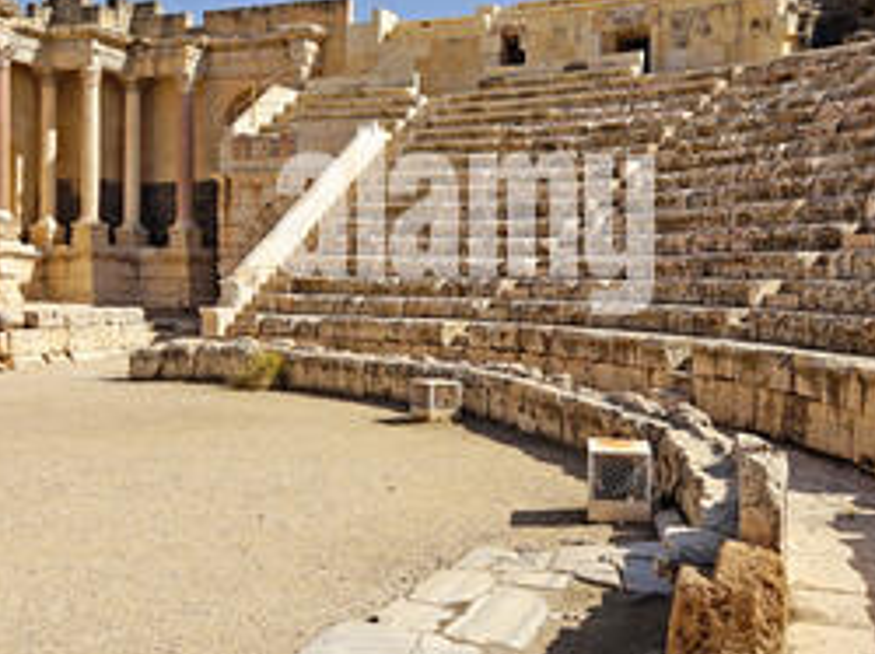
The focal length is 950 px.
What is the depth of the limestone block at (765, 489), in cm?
359.8
